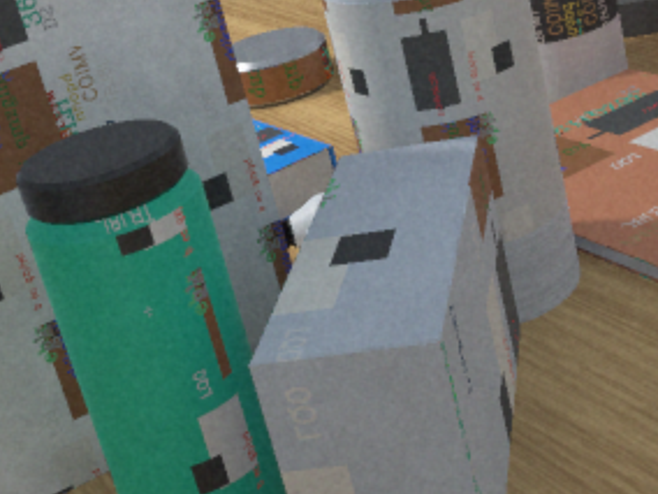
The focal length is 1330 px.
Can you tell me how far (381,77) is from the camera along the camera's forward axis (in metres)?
0.549

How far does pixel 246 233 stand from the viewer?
56.4 cm

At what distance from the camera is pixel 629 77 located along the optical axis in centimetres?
80.7

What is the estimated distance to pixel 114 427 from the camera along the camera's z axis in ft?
1.538

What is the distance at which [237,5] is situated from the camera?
125.4 centimetres

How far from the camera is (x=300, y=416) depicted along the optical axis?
1.389 ft

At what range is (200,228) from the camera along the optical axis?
45.3 centimetres

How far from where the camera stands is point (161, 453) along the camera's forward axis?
46.7 centimetres

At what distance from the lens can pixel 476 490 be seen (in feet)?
1.398
